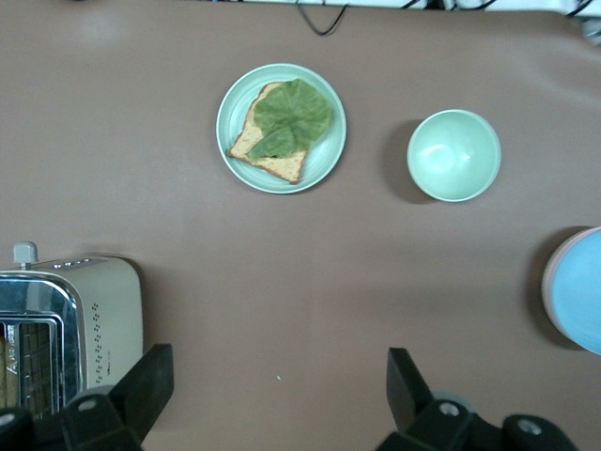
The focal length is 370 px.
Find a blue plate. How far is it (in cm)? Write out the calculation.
Position in the image: (582, 291)
Endpoints: (570, 237), (570, 340)
Size in the image = 340 − 237 = 103 px
Real size ≈ 16.2 cm
Depth = focal length × real size / size in the image = 370 × 16.2 / 103 = 58.2 cm
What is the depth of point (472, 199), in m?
0.590
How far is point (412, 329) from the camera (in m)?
0.598
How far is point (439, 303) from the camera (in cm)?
59.7
